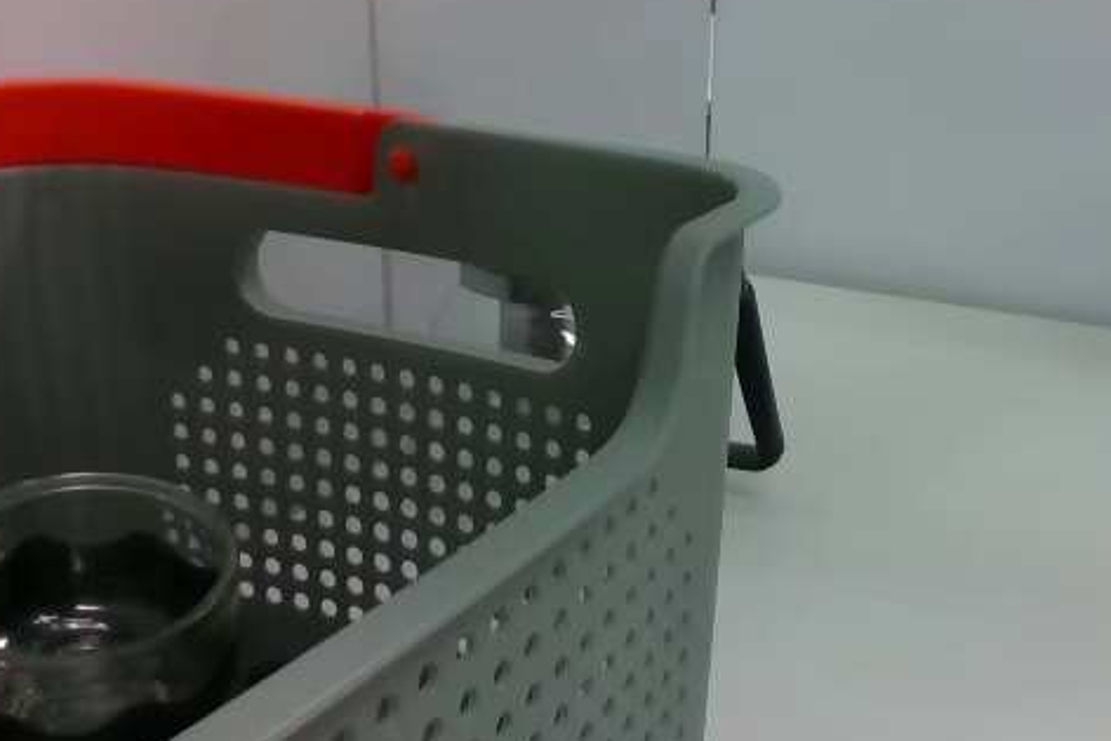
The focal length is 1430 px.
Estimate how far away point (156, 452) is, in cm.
44.7
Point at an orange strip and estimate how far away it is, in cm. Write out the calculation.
Pixel: (27, 121)
Opposite edges: (179, 169), (184, 87)
Size in pixels = sqrt((184 - 179)^2 + (169 - 87)^2) = 82 px
Actual size ≈ 2.4 cm
Depth = focal length * actual size / size in pixels = 1430 * 2.4 / 82 = 41.9 cm
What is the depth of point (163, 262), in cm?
43.0
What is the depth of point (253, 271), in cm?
42.9
